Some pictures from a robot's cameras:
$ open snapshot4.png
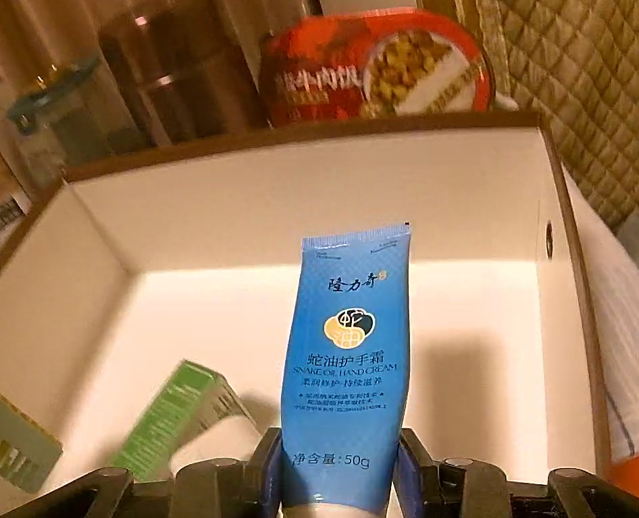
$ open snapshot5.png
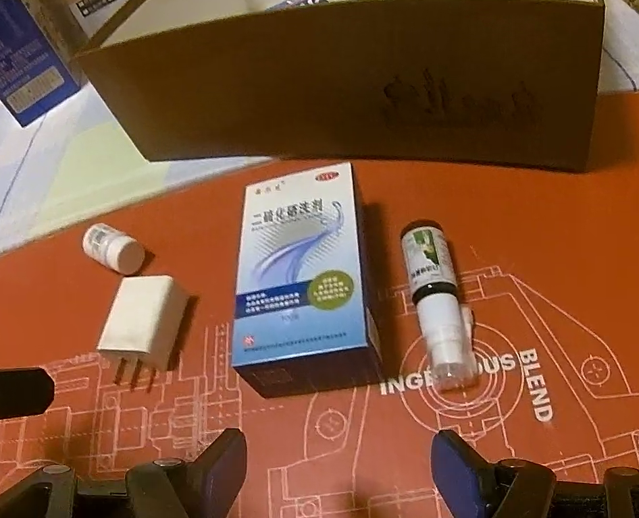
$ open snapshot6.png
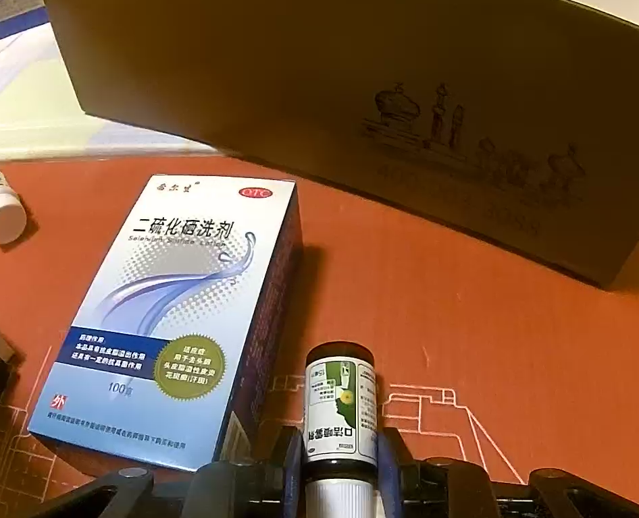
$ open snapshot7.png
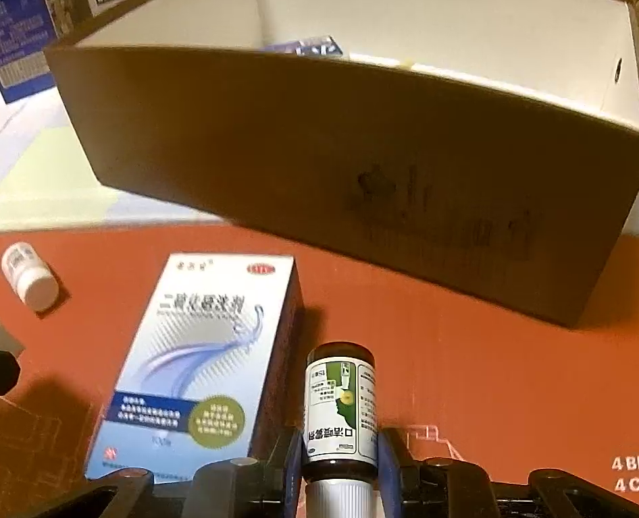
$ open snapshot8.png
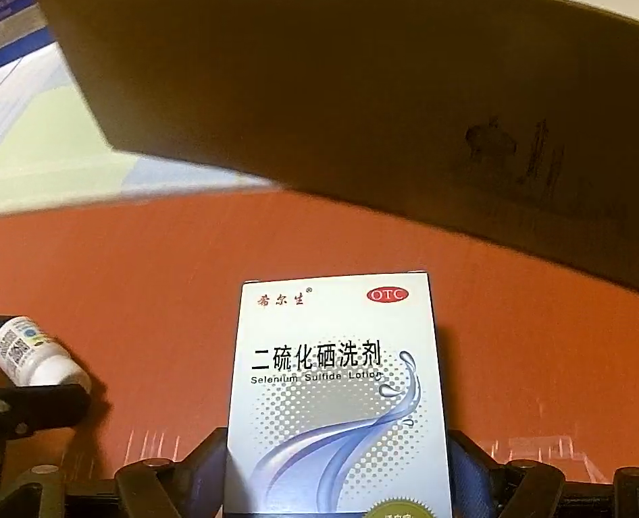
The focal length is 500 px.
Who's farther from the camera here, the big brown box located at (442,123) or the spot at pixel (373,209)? spot at pixel (373,209)
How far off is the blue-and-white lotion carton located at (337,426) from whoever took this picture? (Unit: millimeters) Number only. 120
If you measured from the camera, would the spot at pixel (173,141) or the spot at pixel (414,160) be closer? spot at pixel (414,160)
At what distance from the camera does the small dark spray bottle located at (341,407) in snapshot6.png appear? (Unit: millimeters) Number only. 136
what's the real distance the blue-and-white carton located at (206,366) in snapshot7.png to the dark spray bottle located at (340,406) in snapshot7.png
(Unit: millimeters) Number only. 80
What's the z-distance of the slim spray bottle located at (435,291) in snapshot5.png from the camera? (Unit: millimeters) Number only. 241
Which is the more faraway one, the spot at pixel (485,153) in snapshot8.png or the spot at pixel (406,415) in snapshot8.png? spot at pixel (485,153) in snapshot8.png
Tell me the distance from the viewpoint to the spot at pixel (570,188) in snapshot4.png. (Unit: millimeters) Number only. 374
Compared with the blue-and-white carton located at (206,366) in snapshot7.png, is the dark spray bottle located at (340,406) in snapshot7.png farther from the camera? No.
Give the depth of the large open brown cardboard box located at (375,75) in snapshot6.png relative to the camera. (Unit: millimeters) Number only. 192
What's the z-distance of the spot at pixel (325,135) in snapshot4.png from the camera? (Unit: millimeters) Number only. 292
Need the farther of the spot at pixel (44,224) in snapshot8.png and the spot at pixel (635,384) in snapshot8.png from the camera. spot at pixel (44,224) in snapshot8.png
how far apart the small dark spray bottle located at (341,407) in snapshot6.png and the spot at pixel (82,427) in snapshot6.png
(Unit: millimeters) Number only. 78
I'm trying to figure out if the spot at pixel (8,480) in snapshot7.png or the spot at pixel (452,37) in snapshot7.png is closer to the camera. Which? spot at pixel (8,480) in snapshot7.png
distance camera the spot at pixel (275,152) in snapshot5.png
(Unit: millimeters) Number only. 362
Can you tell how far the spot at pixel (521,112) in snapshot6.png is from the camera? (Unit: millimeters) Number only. 170
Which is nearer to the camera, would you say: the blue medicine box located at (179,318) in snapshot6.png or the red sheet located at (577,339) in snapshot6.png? blue medicine box
